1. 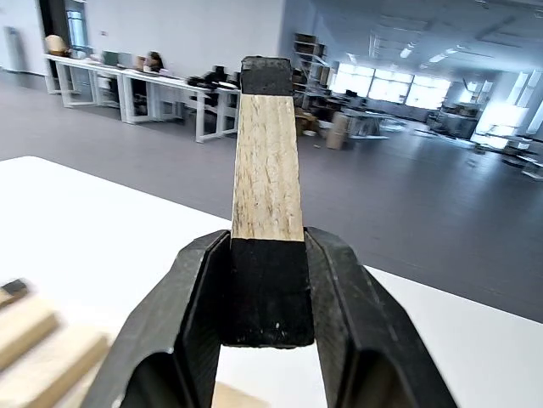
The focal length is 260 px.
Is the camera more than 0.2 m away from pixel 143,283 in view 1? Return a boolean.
true

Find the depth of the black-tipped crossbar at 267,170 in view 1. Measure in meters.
0.108 m

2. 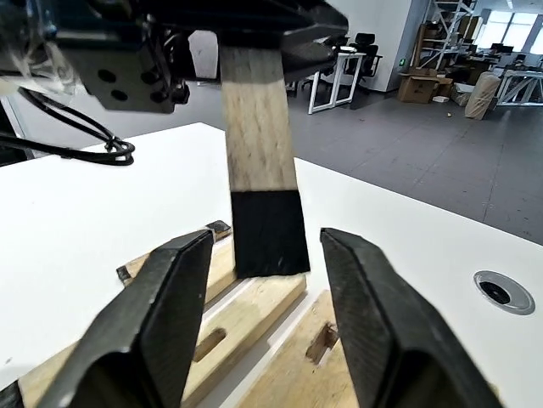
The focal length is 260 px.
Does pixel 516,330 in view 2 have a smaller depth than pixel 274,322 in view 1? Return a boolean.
false

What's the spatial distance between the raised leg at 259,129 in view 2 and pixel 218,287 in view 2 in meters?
0.182 m

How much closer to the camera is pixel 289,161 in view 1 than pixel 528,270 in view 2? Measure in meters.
0.195 m

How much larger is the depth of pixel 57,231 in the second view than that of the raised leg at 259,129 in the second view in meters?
0.219 m

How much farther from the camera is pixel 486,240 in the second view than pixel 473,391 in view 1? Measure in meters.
0.080 m

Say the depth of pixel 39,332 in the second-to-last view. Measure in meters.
0.241 m

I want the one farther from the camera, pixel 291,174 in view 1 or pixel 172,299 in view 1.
pixel 291,174 in view 1

